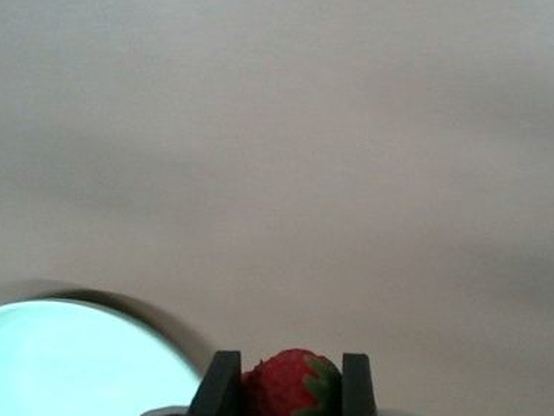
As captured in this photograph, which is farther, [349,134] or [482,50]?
[349,134]

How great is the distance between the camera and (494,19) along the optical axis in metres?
0.28

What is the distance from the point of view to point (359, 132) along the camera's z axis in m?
0.31

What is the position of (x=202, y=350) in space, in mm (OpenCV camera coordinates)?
(-47, 92, 375)

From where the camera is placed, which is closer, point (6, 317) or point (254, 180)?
point (254, 180)

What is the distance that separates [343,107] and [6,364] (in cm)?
28.4

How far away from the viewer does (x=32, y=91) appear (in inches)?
13.27

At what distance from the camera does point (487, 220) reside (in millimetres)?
314

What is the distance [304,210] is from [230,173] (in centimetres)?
4.7

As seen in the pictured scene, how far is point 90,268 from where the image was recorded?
0.37m

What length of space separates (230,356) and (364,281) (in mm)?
191

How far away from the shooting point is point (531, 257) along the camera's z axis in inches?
12.48

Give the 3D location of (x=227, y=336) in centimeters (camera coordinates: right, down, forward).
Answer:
(-3.1, 8.2, 36.8)

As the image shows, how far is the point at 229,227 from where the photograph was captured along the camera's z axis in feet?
1.13

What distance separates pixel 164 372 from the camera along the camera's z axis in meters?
0.38

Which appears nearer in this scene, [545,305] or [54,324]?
[545,305]

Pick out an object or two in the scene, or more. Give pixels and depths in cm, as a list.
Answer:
- red strawberry [287,407]: 14.5 cm
- plate [50,381]: 39.8 cm

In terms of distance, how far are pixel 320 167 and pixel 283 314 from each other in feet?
0.32
